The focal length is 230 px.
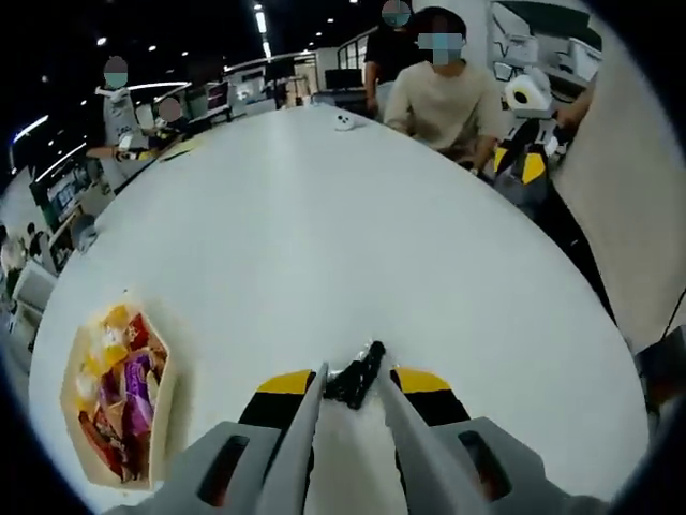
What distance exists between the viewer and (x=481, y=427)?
0.047 m

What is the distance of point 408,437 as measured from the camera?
5.5cm

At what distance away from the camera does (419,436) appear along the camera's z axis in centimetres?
5.0

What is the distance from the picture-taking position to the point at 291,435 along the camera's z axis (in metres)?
0.052

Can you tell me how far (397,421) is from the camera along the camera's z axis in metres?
0.069

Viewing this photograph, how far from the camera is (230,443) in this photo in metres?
0.044

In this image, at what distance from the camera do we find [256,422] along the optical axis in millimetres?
58

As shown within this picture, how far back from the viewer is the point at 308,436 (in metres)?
0.055
